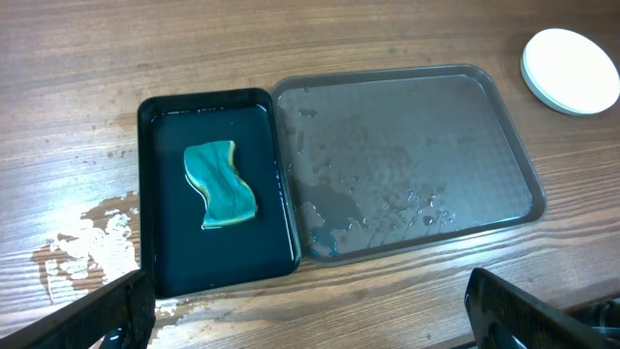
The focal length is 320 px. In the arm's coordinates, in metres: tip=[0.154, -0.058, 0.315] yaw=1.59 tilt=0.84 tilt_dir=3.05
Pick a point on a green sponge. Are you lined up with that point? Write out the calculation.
Green sponge: at (211, 174)
Spot straight below the gripper: (276, 295)
Gap right in the picture ≈ -0.094 m
Gap up in the picture ≈ 0.147 m
Picture right, in the arm's axes = (cos(yaw), sin(yaw)) = (cos(1.59), sin(1.59)) = (-0.019, 1.000)
Picture up, in the arm's axes = (-sin(yaw), cos(yaw)) = (-1.000, -0.019)
Move = gap right * picture right + gap up * picture up = -0.094 * (-0.019, 1.000) + 0.147 * (-1.000, -0.019) = (-0.145, -0.097) m
Target = tip + move = (0.154, -0.058) + (-0.145, -0.097) = (0.009, -0.155) m
Length of the move = sqrt((-0.145)^2 + (-0.097)^2) = 0.174 m
Lined up (within 0.02 m)? 0.174 >= 0.02, so no
